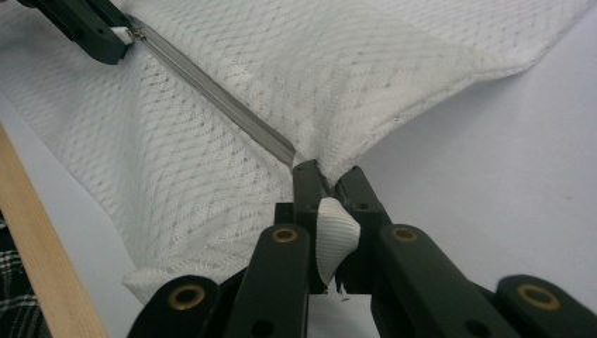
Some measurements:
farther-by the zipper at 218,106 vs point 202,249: 2 inches
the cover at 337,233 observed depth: 3 inches
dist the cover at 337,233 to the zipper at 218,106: 5 inches
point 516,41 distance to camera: 7 inches
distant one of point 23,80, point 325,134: point 23,80
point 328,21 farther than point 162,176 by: 1 inch
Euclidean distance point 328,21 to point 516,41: 4 inches
